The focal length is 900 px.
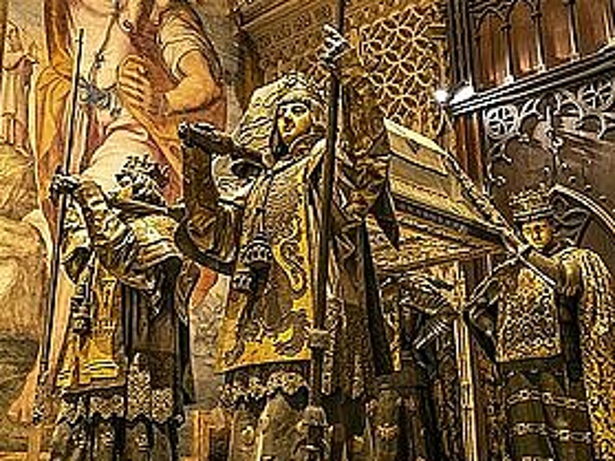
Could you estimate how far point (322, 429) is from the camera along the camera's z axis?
3.17 meters

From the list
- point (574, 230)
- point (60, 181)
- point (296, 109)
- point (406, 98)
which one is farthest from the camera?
point (406, 98)

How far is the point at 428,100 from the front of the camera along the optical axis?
1003cm

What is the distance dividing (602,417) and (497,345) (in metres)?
0.79

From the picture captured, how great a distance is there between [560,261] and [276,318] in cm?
277

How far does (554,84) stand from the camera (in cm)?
871

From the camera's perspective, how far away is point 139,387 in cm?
467

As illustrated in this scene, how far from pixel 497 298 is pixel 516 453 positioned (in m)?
0.98

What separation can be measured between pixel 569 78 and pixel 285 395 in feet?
20.3

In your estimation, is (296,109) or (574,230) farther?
(574,230)

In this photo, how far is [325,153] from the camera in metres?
3.51

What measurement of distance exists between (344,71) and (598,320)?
286 cm

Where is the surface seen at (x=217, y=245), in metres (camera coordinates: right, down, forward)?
(-0.42, 0.07, 4.16)

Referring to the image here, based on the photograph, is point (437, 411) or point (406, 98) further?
point (406, 98)

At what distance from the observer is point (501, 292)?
5746mm

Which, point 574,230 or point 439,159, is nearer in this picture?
point 439,159

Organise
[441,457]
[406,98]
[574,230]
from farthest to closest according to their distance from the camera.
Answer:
[406,98]
[574,230]
[441,457]

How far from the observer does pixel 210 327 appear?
10.3m

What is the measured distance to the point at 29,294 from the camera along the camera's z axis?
858 centimetres

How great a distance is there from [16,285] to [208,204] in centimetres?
496

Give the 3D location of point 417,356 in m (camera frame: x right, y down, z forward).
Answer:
(0.71, 0.81, 5.85)

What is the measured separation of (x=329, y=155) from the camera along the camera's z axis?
3403 millimetres

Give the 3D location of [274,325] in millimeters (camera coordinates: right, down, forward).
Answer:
(-129, 369, 3523)
